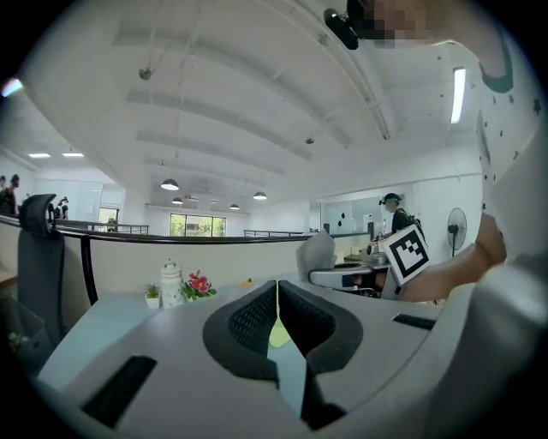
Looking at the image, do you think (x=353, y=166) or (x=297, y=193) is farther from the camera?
(x=297, y=193)

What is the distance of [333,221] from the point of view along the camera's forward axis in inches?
214.82

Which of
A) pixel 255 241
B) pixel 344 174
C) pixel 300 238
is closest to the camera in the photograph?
pixel 255 241

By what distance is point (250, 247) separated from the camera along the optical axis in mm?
726

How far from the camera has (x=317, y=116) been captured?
7.817ft

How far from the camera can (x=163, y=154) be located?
3232 mm

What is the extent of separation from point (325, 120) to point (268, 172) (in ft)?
10.424

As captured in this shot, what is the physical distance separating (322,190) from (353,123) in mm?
2173

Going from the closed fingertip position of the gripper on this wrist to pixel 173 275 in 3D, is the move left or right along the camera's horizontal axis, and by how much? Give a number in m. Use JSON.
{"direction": "left", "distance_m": 0.354}

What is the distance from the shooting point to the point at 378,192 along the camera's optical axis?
151.76 inches

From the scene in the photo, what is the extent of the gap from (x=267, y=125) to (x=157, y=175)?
5.021m

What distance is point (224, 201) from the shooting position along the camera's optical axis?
20.965 ft

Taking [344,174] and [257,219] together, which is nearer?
[344,174]

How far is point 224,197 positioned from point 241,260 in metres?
6.319

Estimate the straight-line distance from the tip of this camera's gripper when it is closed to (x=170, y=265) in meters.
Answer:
0.463

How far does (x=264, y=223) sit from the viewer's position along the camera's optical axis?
6.360m

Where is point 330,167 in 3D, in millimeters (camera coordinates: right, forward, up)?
(1817, 3855, 1608)

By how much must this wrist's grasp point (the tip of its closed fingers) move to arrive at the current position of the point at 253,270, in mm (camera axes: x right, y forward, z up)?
(-138, 611, -263)

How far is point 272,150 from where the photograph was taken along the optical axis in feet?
13.124

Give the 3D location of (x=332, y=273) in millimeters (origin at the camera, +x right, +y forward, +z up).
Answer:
(92, 187, -90)

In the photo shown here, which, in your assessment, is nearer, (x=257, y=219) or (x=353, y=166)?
(x=353, y=166)

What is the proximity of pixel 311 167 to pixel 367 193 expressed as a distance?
2.338 meters

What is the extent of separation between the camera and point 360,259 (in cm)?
136.1

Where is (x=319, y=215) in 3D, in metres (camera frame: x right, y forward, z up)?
(2.052, 5.727, 0.062)

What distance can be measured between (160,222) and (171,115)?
16.258 feet

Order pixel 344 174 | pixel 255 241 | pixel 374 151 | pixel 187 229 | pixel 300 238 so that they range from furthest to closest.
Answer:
pixel 187 229
pixel 344 174
pixel 374 151
pixel 300 238
pixel 255 241

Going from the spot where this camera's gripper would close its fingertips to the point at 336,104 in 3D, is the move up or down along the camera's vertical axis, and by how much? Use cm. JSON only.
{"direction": "up", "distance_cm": 239.3}
